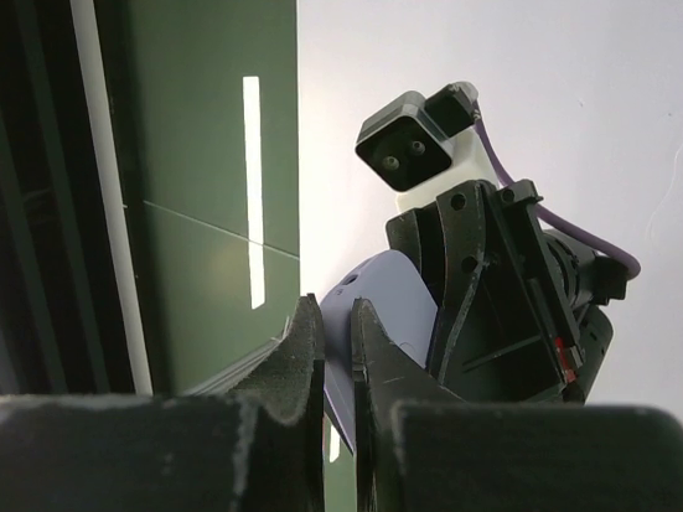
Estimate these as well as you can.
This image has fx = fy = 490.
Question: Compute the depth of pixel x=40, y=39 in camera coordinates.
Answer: It's about 1680 millimeters away.

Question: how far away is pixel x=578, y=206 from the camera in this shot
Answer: Looks like 637 millimeters.

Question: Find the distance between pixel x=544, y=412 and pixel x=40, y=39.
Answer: They're about 2104 millimeters apart.

